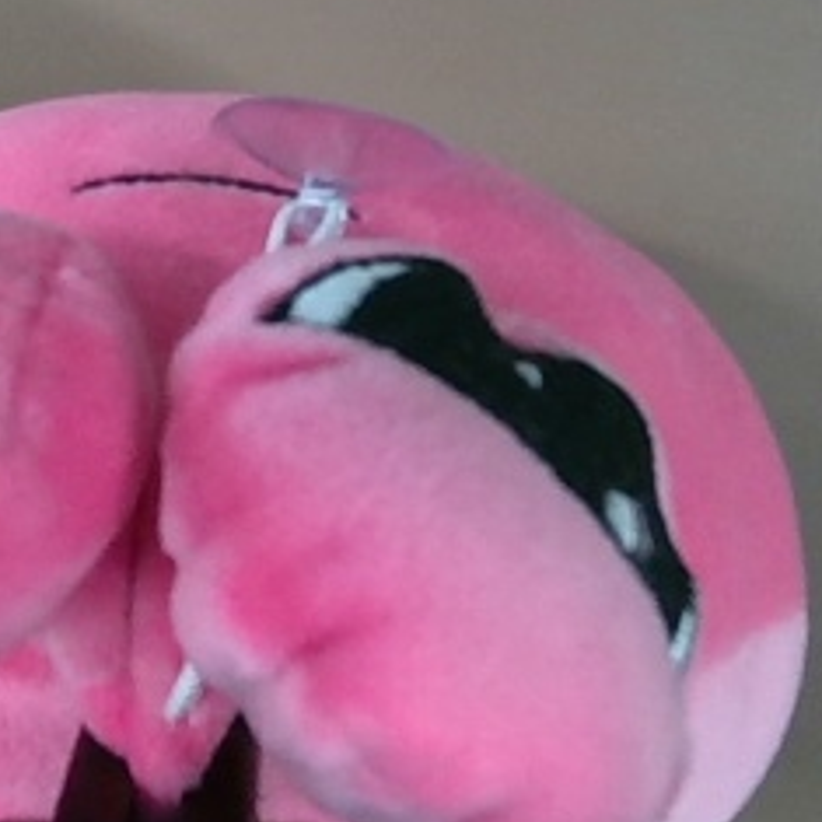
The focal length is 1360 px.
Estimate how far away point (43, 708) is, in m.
0.143
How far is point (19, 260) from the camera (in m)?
0.125
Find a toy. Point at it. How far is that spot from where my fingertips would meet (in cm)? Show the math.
Where the fingertips would meet: pixel (182, 778), depth ≈ 16.4 cm
Toy: pixel (159, 417), depth ≈ 12.8 cm
Forward = object depth − fingertip depth = 12.8 − 16.4 = -3.6 cm
Right of the fingertips ≈ 0.0 cm
Down from the fingertips ≈ -4.7 cm
Distance = √(forward² + right² + down²) = √((-3.6)² + 0.0² + (-4.7)²) = 5.9 cm
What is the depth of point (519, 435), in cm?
11.5
